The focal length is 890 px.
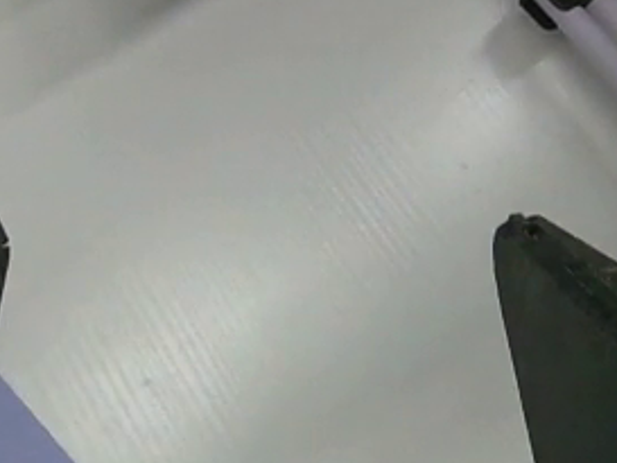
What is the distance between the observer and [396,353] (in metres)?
0.42

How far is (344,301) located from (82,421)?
0.437 feet

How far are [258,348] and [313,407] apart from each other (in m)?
0.04

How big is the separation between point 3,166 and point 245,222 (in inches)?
4.88

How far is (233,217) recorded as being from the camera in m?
0.43

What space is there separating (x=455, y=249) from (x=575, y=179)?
0.07m

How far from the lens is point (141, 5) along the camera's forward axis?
44.3 cm

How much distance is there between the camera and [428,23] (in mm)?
438

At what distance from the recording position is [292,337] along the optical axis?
1.381 feet

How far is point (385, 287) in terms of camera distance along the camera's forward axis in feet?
1.39

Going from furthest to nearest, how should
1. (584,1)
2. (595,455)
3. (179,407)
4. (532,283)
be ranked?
(179,407), (584,1), (532,283), (595,455)

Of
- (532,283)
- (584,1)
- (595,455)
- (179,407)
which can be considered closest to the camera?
(595,455)

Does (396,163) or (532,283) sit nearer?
(532,283)

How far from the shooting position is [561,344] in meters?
0.12

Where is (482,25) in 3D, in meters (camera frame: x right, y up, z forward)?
(0.087, 0.103, 0.437)

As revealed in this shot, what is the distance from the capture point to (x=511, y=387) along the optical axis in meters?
0.42

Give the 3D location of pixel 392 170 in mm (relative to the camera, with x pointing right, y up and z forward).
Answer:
(40, 30, 430)

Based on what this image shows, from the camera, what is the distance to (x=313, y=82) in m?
0.44

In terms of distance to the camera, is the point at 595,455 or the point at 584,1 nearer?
the point at 595,455

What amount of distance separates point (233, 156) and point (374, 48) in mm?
89

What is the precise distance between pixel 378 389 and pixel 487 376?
5.0 cm

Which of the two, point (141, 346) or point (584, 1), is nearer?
point (584, 1)

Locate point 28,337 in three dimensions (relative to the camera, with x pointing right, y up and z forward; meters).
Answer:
(-0.133, -0.050, 0.424)
